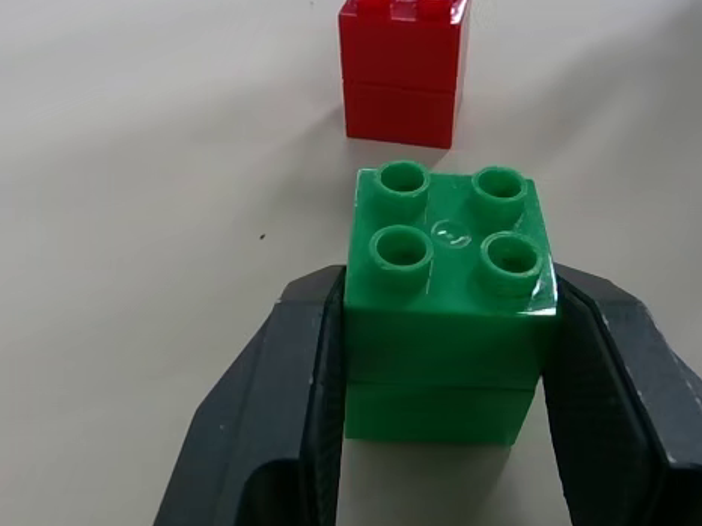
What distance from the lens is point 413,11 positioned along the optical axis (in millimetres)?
148

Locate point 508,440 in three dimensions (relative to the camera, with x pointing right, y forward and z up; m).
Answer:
(0.026, 0.095, -0.029)

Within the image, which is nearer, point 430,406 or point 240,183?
point 430,406

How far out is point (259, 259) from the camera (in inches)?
5.50

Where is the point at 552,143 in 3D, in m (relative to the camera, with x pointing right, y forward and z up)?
(0.057, 0.164, 0.034)

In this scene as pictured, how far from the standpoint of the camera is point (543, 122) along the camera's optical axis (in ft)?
0.561

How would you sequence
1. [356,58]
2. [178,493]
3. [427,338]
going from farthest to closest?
[356,58], [427,338], [178,493]

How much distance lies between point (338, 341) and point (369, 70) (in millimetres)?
96

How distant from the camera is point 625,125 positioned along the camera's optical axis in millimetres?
165

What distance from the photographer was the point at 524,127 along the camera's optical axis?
17.1 cm

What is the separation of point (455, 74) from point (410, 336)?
0.090m

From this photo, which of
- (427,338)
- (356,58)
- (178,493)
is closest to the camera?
(178,493)

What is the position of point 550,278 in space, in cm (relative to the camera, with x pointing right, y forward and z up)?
(3.0, 8.6, -0.2)

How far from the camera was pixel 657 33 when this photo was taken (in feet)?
0.656

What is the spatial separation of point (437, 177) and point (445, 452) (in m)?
0.048

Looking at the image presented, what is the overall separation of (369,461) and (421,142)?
99mm

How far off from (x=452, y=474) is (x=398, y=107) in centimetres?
10.2

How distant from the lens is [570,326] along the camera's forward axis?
0.263ft

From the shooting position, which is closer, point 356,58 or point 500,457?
point 500,457

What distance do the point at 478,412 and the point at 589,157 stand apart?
0.091 meters

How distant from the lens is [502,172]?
3.85 inches

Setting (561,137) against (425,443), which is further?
(561,137)

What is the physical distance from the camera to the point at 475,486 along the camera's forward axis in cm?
9.5
